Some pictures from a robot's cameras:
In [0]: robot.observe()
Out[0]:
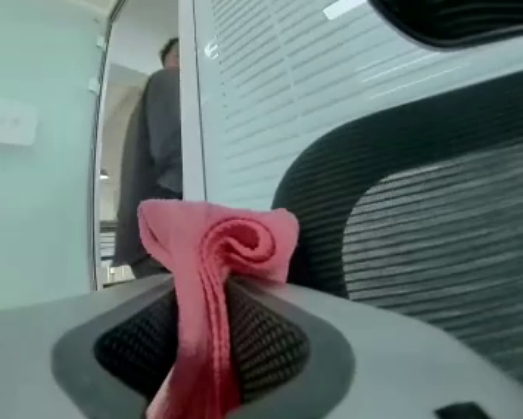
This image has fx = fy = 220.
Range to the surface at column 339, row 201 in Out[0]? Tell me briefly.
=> 13.8 centimetres.
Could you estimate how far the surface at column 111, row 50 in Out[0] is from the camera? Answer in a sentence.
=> I'd say 92.5 centimetres.
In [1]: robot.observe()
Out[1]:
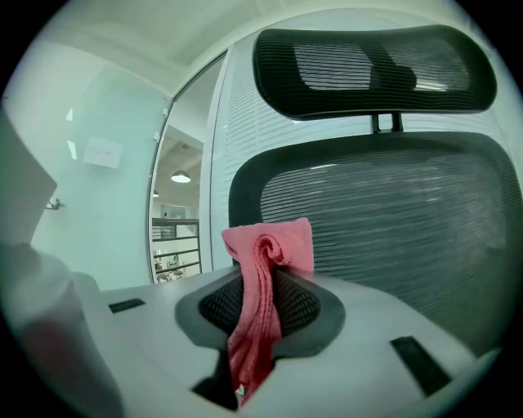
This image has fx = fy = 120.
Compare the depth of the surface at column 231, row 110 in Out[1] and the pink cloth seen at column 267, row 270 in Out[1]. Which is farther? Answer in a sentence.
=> That would be the surface at column 231, row 110 in Out[1].
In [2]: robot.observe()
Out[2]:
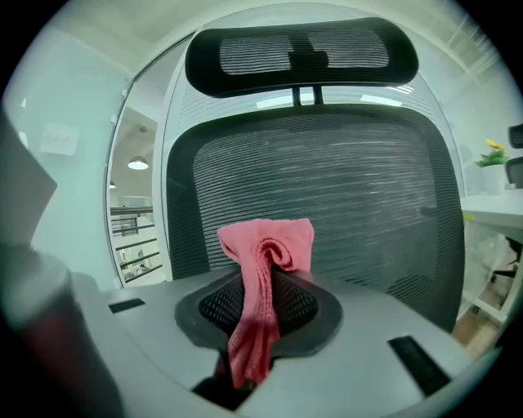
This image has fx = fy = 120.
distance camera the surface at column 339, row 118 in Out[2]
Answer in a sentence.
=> It's about 15.6 centimetres away.
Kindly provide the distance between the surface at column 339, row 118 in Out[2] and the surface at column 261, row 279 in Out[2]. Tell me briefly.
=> Roughly 24.7 centimetres in a straight line.
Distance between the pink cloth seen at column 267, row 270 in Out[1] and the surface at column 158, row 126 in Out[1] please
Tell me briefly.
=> Looks like 155.1 centimetres.
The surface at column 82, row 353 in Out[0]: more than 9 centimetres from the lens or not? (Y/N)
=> N.
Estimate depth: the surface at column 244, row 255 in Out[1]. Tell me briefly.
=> 9.7 centimetres from the camera.
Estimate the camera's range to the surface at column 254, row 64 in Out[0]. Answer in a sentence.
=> The depth is 26.9 centimetres.
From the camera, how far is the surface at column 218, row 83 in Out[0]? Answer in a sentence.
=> The surface at column 218, row 83 in Out[0] sits about 31.1 centimetres away.
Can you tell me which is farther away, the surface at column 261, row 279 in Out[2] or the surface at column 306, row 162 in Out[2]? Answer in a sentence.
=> The surface at column 306, row 162 in Out[2], it's more distant.
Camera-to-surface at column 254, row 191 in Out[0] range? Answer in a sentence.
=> The depth is 28.0 centimetres.
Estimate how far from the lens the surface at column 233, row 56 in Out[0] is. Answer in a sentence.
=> I'd say 29.1 centimetres.
